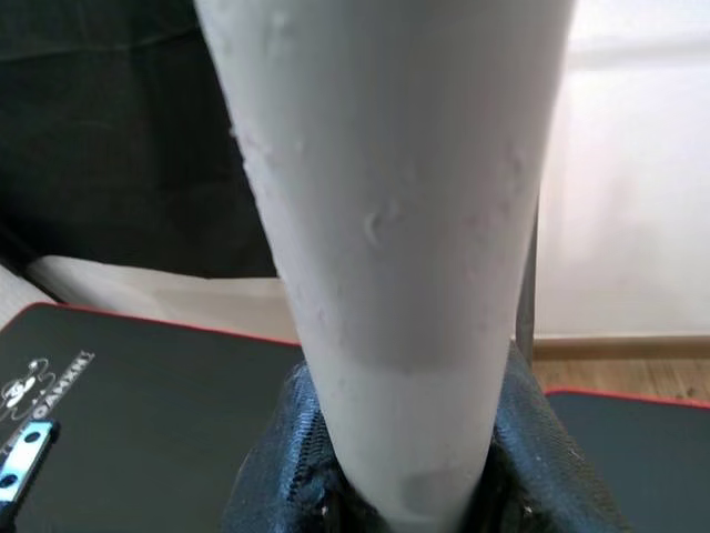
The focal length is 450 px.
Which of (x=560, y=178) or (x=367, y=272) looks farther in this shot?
(x=560, y=178)

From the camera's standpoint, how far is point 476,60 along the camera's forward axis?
0.04 metres

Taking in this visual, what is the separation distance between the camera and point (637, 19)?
449 millimetres

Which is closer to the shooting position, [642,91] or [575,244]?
[642,91]

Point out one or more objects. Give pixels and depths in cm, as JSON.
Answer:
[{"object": "handle", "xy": [399, 223], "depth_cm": 4.3}]

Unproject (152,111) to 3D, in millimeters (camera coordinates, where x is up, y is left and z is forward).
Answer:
(192, 261, 575)

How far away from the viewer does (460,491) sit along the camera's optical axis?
0.204 feet

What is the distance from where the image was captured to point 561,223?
2.332 feet

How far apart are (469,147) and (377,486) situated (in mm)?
45

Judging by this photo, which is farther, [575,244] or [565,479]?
[575,244]

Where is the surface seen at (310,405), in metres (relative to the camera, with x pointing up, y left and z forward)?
(-0.021, 0.007, 0.066)

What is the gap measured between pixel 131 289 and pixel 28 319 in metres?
0.26

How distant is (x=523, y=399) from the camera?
0.218 ft

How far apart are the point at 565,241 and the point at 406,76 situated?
78.5 centimetres

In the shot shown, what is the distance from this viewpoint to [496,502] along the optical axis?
6.2 centimetres

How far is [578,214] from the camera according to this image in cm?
68.9

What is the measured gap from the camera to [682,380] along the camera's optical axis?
878mm
